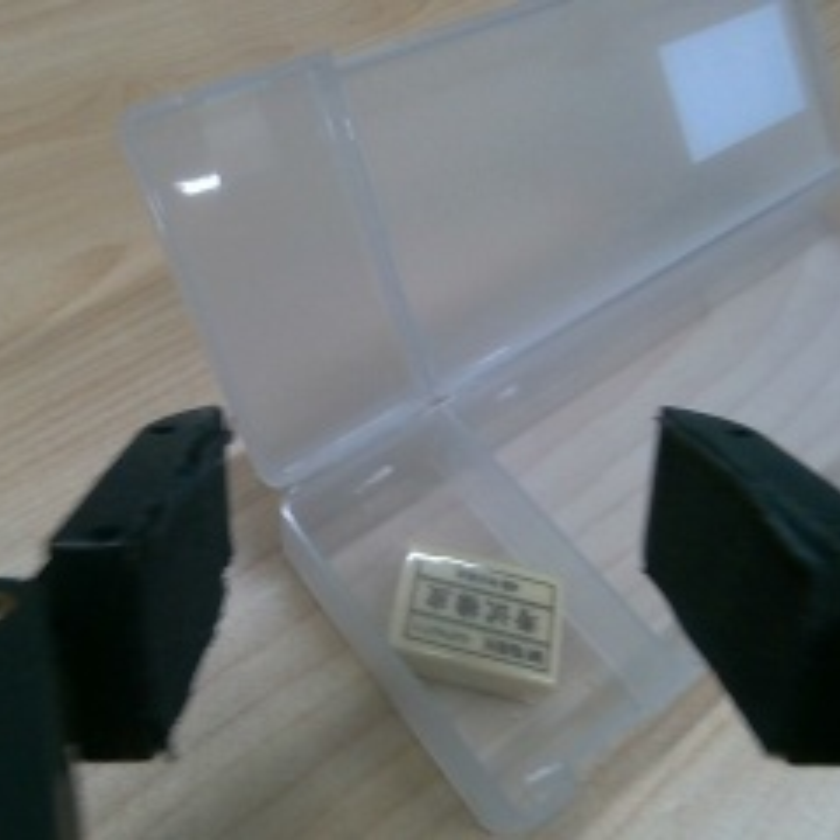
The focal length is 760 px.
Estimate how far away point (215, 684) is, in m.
0.145
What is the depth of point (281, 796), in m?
0.136
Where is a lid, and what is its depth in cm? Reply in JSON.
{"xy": [530, 194], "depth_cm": 17.5}
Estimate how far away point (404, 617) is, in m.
0.147
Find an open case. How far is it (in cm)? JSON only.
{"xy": [607, 446], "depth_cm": 18.7}
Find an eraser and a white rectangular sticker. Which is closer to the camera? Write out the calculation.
Eraser: at (477, 621), depth ≈ 14.7 cm
White rectangular sticker: at (729, 82), depth ≈ 20.9 cm
Comparison: 14.7 < 20.9
Closer to the camera: eraser
